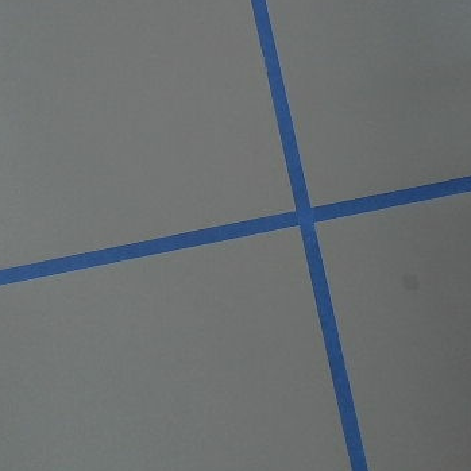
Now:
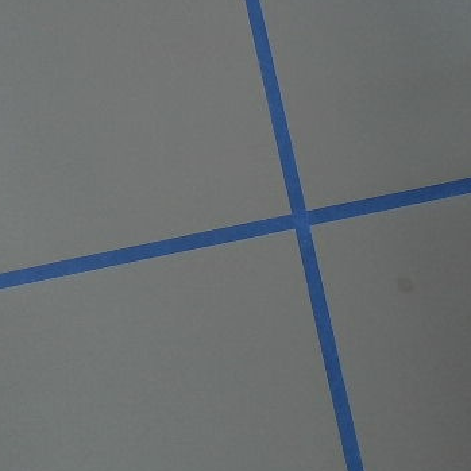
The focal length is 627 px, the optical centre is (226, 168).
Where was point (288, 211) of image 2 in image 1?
[292, 208]
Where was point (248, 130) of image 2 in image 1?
[253, 126]
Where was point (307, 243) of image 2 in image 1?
[311, 240]
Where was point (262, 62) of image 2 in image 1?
[267, 58]
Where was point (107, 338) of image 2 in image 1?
[110, 334]
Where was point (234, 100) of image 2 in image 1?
[238, 96]
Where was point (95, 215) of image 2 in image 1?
[98, 211]
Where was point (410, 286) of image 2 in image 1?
[415, 284]
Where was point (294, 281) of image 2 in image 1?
[298, 278]
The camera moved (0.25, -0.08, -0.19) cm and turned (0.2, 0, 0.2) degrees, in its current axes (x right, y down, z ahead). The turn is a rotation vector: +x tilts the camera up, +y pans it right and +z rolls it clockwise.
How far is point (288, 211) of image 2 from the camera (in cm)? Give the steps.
Match in image 1: (292, 208)
Lens distortion: small
Without the rotation = (292, 208) rotated by (-0.2, 0, -0.2) degrees = (292, 210)
Disparity in x = 292 − 288 = 4 px, too small to triangulate
Estimated depth ≈ 42.0 cm
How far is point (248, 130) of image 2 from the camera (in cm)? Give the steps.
Match in image 1: (253, 126)
Lens distortion: small
Without the rotation = (253, 126) rotated by (-0.2, 0, -0.2) degrees = (253, 128)
Disparity in x = 253 − 248 = 5 px, too small to triangulate
Estimated depth ≈ 42.8 cm
